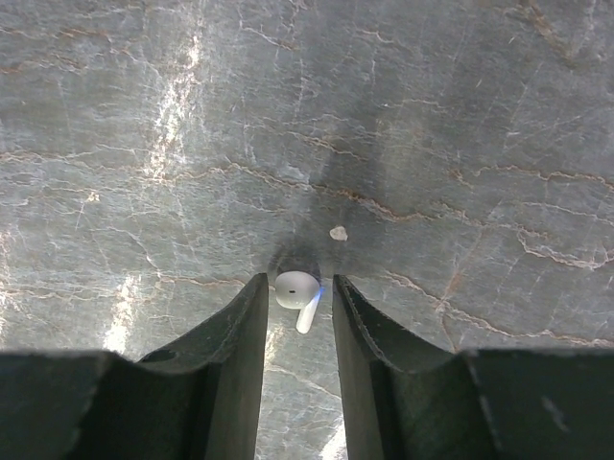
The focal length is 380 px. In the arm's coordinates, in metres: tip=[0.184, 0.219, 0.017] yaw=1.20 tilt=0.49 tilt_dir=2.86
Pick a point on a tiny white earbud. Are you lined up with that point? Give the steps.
Tiny white earbud: at (295, 289)
Going straight down, the gripper lands at: (300, 282)
Gap right in the image ≈ -0.001 m
Gap up in the image ≈ -0.003 m
Image right, in the arm's axes = (cos(yaw), sin(yaw)) = (cos(1.20), sin(1.20)) = (0.362, 0.932)
Image up, in the arm's axes = (-sin(yaw), cos(yaw)) = (-0.932, 0.362)
Move = gap right × image right + gap up × image up = -0.001 × (0.362, 0.932) + (-0.003) × (-0.932, 0.362) = (0.002, -0.002) m
Goal = tip + move = (0.184, 0.219) + (0.002, -0.002) = (0.186, 0.217) m
Length of the move = √(0.002² + (-0.002)²) = 0.003 m
Lined up (within 0.02 m)? 0.003 < 0.02, so yes
